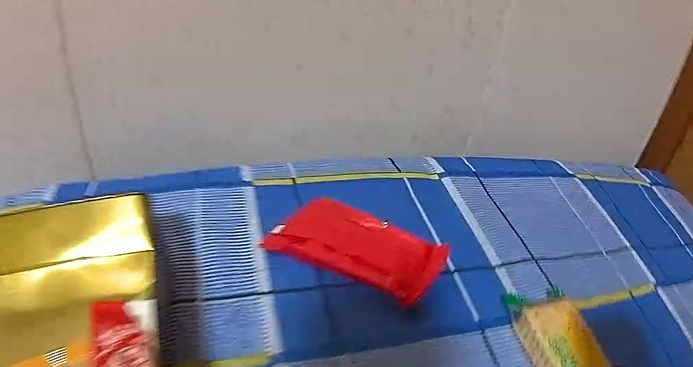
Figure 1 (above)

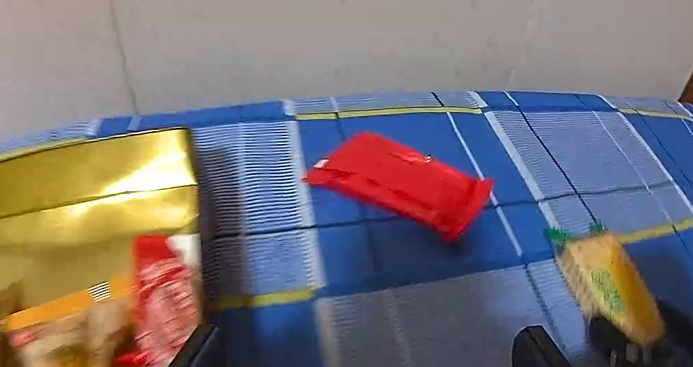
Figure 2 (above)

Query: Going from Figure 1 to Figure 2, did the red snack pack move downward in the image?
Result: No.
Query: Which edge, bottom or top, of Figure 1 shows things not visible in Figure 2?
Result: Top.
